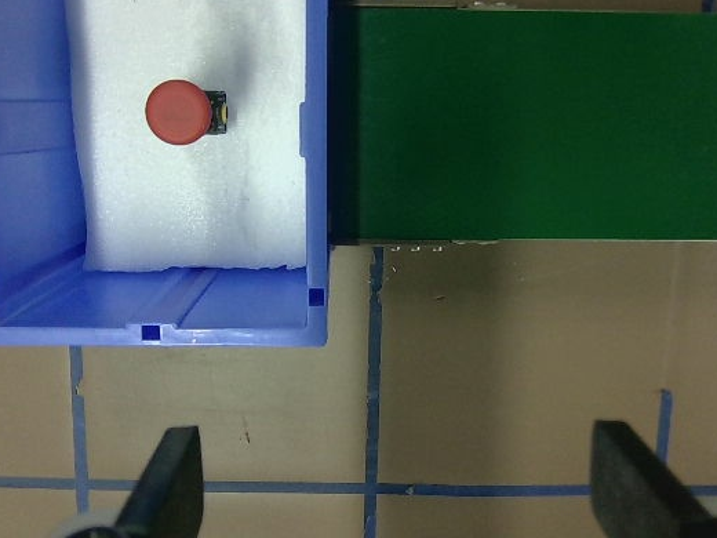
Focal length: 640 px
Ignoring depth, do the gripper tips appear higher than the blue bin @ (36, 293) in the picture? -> No
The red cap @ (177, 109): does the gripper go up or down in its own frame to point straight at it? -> Up
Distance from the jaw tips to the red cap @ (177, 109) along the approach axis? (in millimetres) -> 224 millimetres
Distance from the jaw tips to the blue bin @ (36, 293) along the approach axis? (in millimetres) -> 247 millimetres
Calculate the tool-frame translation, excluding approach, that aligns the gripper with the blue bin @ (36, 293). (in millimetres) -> Left by 210 millimetres, down by 24 millimetres
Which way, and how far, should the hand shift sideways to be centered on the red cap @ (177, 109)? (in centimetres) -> Left by 11.0 centimetres
